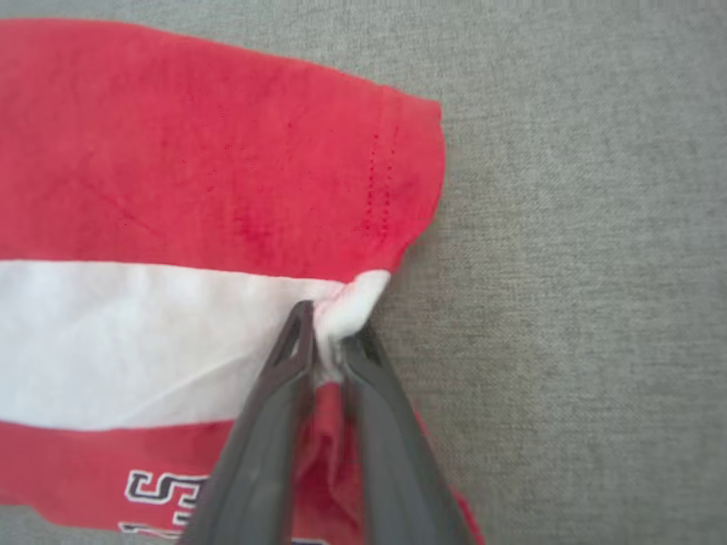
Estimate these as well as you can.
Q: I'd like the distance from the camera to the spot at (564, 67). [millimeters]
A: 119
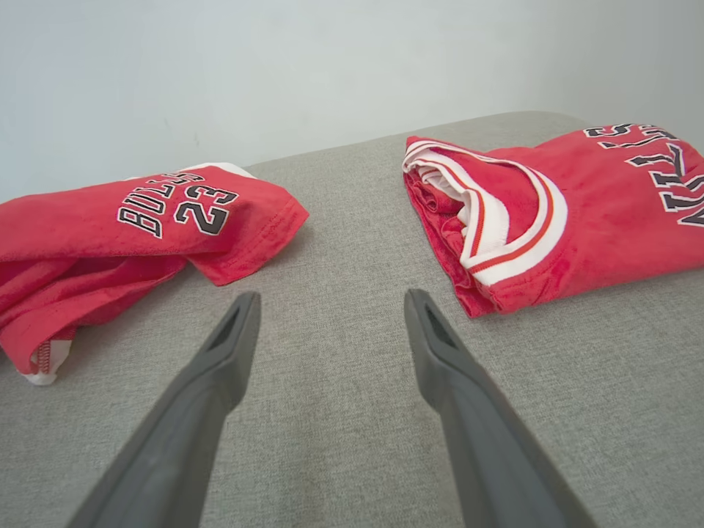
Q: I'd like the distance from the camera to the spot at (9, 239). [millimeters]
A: 188
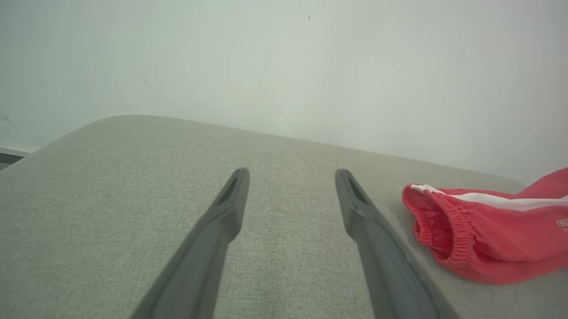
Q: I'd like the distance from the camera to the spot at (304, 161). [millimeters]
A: 375
